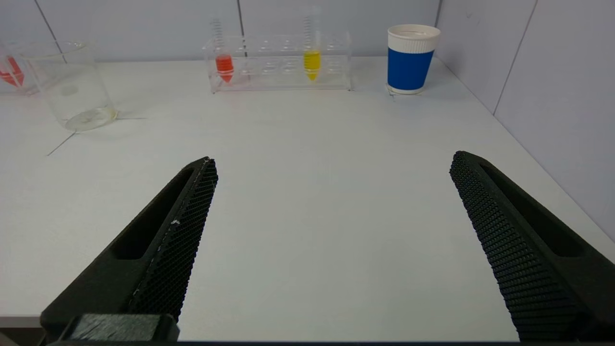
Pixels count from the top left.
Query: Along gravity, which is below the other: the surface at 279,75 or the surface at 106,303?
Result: The surface at 279,75 is lower.
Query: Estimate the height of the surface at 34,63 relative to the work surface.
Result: Its height is 0.097 metres.
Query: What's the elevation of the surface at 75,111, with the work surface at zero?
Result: It's 0.030 metres up.
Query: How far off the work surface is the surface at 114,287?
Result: Its height is 0.156 metres.
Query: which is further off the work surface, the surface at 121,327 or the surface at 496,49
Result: It's the surface at 121,327.
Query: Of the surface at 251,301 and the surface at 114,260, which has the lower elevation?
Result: It's the surface at 251,301.
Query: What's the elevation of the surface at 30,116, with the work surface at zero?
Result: It's 0.000 metres up.
